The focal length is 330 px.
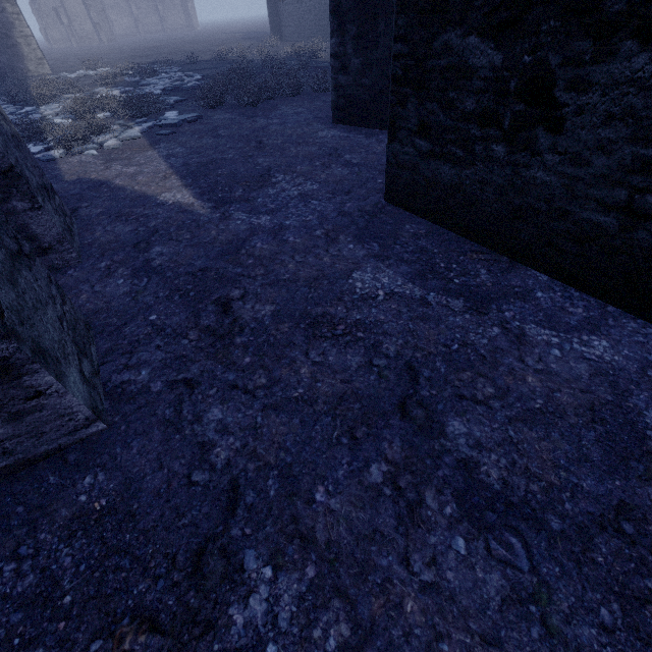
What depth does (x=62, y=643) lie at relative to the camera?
129 cm

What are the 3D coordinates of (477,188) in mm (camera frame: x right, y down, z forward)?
(1335, -1209, 2877)

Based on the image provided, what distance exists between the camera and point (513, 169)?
2.55 meters

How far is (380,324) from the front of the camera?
245 centimetres

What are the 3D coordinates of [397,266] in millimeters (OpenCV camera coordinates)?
(653, -542, 2965)

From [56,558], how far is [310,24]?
1186 inches

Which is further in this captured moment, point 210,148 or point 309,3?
point 309,3

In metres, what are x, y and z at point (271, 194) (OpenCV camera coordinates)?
(-0.72, -1.75, 4.32)

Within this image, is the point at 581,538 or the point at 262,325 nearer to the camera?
the point at 581,538

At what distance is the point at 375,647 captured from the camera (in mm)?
1227

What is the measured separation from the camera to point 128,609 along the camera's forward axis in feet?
4.44

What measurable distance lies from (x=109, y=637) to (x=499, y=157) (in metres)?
3.66

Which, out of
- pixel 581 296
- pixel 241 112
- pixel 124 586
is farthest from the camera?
pixel 241 112

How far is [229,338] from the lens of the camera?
2.45 metres

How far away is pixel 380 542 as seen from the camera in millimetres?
1464

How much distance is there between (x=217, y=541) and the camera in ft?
4.95

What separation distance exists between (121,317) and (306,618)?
2481 millimetres

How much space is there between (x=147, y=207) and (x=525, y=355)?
15.1 feet

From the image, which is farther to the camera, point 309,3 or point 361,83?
point 309,3

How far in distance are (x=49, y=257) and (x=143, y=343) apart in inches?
68.2

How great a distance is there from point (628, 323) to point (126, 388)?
3481mm

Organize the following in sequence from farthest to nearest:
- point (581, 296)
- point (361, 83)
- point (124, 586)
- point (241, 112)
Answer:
point (241, 112), point (361, 83), point (581, 296), point (124, 586)

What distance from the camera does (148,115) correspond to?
8.48 m
